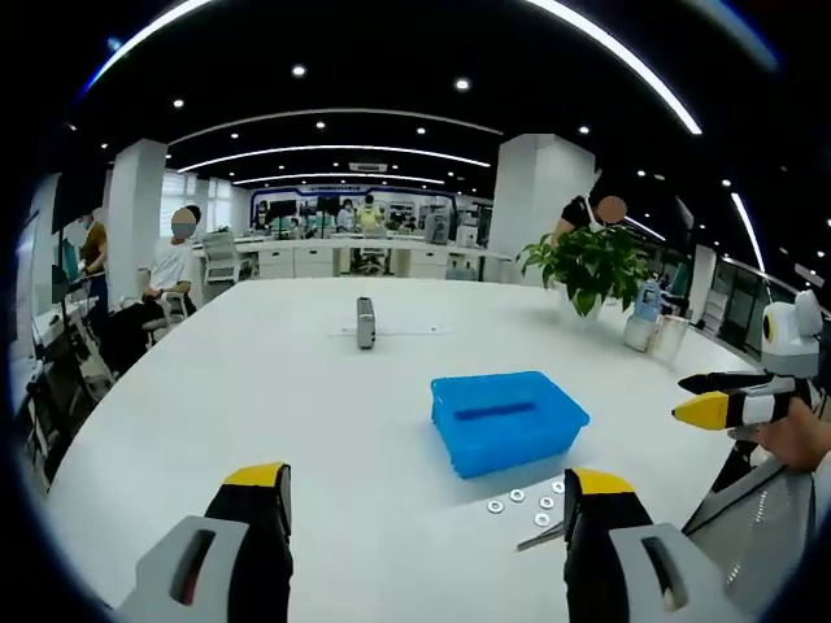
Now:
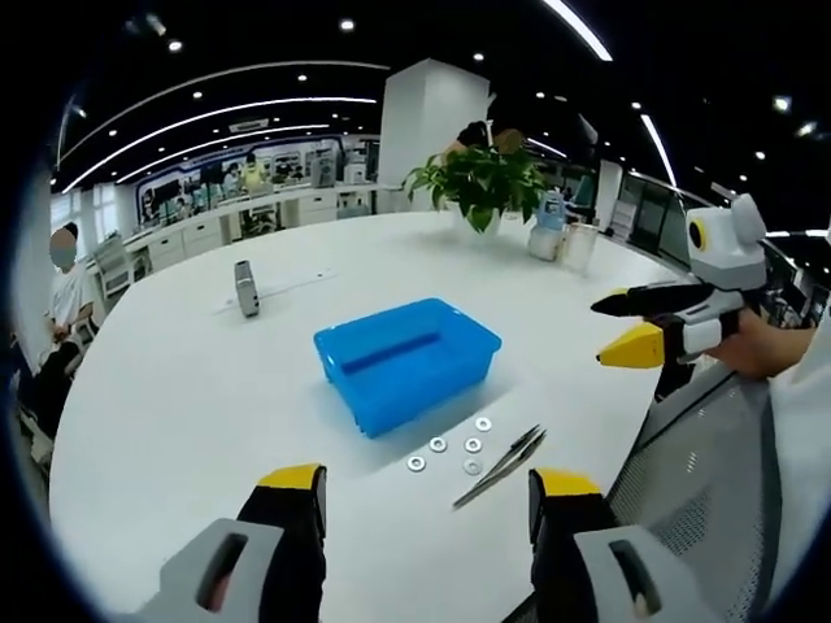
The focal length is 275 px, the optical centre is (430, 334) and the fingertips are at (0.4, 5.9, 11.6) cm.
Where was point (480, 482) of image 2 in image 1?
[545, 532]
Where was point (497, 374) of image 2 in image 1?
[581, 447]
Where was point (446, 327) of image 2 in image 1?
[542, 399]
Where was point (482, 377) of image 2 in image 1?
[567, 446]
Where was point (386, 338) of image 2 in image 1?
[491, 398]
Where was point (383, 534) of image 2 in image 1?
[452, 559]
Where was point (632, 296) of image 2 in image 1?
[711, 378]
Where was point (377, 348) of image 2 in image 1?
[482, 405]
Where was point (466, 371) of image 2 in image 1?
[554, 439]
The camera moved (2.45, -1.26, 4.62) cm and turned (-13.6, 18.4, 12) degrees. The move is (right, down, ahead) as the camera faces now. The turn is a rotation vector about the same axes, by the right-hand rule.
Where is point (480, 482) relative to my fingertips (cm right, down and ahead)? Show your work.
Match in image 1: (545, 532)
Lens distortion: too large to triangulate
Estimated depth ~ 20.5 cm
Right of the camera ~ 4.2 cm
Down from the camera ~ 12.5 cm
From the fingertips = (right, down, depth) - fingertips = (4.2, 12.5, 20.5) - (0.4, 5.9, 11.6) = (3.8, 6.6, 8.9) cm
Would the fingertips close on that exact spot? no
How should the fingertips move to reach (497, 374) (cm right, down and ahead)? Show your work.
Match in image 1: (581, 447)
Lens distortion: too large to triangulate
Estimated depth ~ 32.2 cm
Right of the camera ~ 8.1 cm
Down from the camera ~ 4.8 cm
From the fingertips = (right, down, depth) - fingertips = (8.1, 4.8, 32.2) - (0.4, 5.9, 11.6) = (7.7, -1.1, 20.6) cm
Would the fingertips close on that exact spot? no
